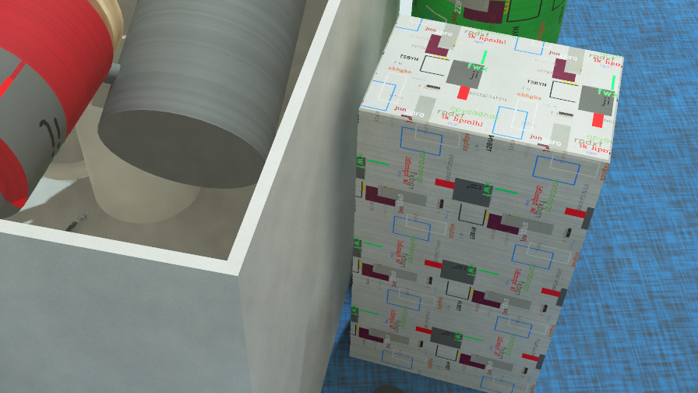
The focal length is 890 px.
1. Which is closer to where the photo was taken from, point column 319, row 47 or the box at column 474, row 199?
point column 319, row 47
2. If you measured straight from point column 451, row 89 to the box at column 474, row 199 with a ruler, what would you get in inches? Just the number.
1.8
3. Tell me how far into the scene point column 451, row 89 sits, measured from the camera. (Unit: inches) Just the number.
14.1
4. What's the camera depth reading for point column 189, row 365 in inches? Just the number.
11.2
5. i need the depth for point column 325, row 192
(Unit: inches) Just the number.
14.5
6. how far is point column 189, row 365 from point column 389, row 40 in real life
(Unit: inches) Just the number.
6.6
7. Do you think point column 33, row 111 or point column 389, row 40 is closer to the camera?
point column 33, row 111
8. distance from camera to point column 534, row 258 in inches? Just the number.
15.0
